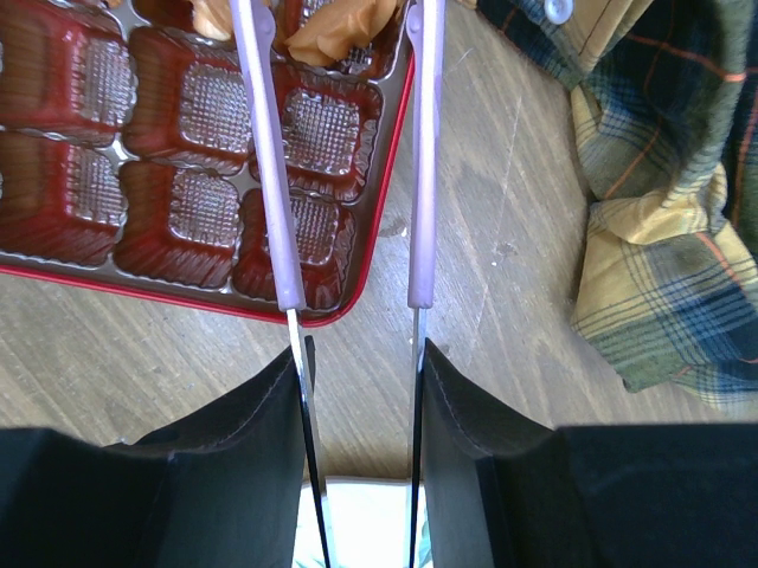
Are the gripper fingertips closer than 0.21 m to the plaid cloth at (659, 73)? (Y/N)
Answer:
Y.
